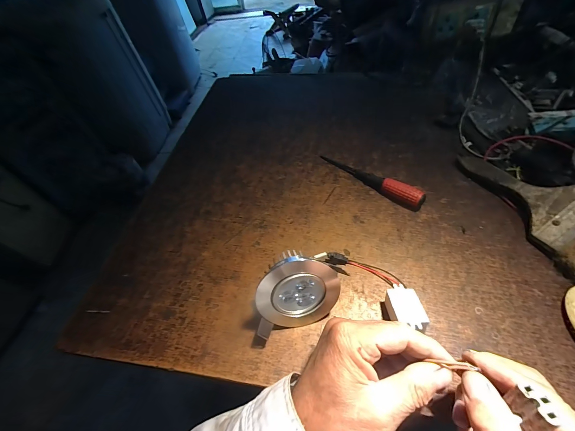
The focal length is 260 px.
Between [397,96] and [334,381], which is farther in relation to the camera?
[397,96]

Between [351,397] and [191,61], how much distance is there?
98.62 inches

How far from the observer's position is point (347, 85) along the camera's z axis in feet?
1.862

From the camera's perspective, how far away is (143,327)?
0.287m

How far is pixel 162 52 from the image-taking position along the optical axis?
1.747m

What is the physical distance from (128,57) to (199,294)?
1.678 m

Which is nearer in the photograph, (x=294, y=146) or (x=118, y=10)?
(x=294, y=146)

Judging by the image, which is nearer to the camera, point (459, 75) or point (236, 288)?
point (236, 288)

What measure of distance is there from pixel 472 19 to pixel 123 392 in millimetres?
1423

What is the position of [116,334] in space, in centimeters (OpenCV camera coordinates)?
(-18.2, 12.7, 28.2)

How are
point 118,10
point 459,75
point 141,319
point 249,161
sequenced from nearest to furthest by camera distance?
point 141,319
point 249,161
point 459,75
point 118,10

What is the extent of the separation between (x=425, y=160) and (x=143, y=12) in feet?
6.441

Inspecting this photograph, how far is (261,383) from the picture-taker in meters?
0.253

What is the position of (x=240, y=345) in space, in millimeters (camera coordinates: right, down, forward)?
(-49, 135, 273)

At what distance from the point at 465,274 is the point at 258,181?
29.8cm

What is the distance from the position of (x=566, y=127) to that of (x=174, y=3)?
241.3cm

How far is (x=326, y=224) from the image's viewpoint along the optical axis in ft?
1.174

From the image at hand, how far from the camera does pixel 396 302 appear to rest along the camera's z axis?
263 millimetres

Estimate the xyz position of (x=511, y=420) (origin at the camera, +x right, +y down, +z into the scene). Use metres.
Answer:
(0.137, 0.126, 0.162)

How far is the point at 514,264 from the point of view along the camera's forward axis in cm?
30.6

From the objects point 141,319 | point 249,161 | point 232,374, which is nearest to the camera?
point 232,374

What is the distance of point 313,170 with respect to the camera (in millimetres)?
423

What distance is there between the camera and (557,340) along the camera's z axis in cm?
25.8
